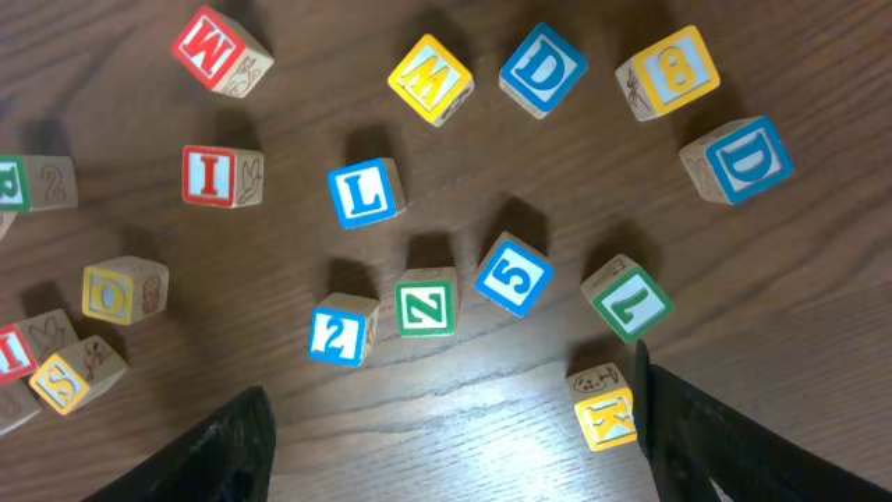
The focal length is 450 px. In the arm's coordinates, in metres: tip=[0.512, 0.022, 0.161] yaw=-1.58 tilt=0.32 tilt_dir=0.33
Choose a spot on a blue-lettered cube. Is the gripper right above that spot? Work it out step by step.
Blue-lettered cube: pixel (516, 272)
Going straight down, the gripper lands at: (472, 283)
Offset right in the picture ≈ 0.022 m
Offset up in the picture ≈ 0.006 m
Picture right, in the arm's axes = (cos(yaw), sin(yaw)) = (cos(-1.58), sin(-1.58)) = (-0.009, -1.000)
Picture up, in the arm's axes = (-sin(yaw), cos(yaw)) = (1.000, -0.009)
Move = offset right * picture right + offset up * picture up = 0.022 * (-0.009, -1.000) + 0.006 * (1.000, -0.009) = (0.006, -0.022) m
Target = tip + move = (0.512, 0.022) + (0.006, -0.022) = (0.518, 0.000) m
Length of the move = sqrt(0.006^2 + (-0.022)^2) = 0.023 m
Lined up (within 0.02 m)? 0.023 >= 0.02, so no
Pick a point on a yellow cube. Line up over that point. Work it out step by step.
Yellow cube: pixel (432, 81)
Going straight down, the gripper lands at: (472, 283)
Offset right in the picture ≈ -0.019 m
Offset up in the picture ≈ 0.098 m
Picture right, in the arm's axes = (cos(yaw), sin(yaw)) = (cos(-1.58), sin(-1.58)) = (-0.009, -1.000)
Picture up, in the arm's axes = (-sin(yaw), cos(yaw)) = (1.000, -0.009)
Move = offset right * picture right + offset up * picture up = -0.019 * (-0.009, -1.000) + 0.098 * (1.000, -0.009) = (0.098, 0.018) m
Target = tip + move = (0.512, 0.022) + (0.098, 0.018) = (0.610, 0.040) m
Length of the move = sqrt(0.098^2 + 0.018^2) = 0.100 m
Lined up already (within 0.02 m)? 0.100 >= 0.02, so no
